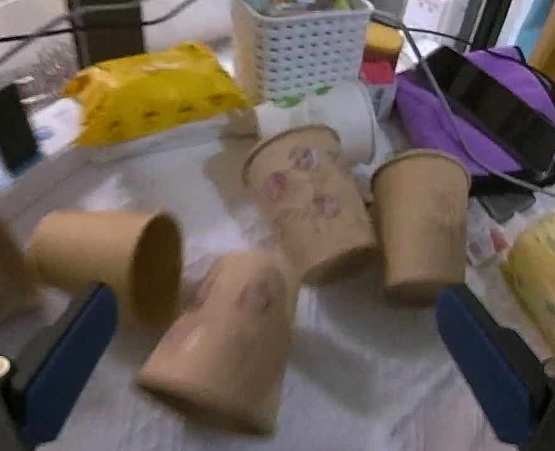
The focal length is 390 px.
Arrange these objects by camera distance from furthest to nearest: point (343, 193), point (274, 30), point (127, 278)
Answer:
1. point (274, 30)
2. point (343, 193)
3. point (127, 278)

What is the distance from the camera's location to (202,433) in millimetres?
188

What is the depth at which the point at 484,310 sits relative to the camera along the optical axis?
9.3 cm

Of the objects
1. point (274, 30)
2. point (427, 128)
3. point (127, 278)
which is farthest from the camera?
point (427, 128)

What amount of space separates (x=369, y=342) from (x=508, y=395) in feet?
0.514

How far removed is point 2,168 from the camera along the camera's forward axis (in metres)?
0.249

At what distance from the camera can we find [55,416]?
0.239 feet

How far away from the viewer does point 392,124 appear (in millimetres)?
341

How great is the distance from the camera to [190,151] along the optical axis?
1.028 ft

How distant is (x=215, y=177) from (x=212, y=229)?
0.050m

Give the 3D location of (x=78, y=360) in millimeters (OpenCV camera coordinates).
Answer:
(-51, 37, 86)

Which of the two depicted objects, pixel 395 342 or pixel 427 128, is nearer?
pixel 395 342

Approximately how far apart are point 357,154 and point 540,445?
0.766 feet

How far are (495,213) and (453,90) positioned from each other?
12.5 cm

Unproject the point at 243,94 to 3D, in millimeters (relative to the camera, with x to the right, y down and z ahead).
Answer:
(-29, -113, 319)

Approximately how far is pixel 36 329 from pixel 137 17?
293 mm

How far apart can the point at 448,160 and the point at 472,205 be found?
0.269 feet

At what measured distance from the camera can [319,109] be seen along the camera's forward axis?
26.0 centimetres

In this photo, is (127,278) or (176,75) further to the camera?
(176,75)

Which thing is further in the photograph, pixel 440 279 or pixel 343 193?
pixel 343 193

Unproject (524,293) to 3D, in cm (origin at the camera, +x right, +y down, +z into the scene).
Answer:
(17.6, 5.4, 23.2)

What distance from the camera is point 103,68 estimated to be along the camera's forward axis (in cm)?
26.2

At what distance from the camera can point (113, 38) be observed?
31.8cm
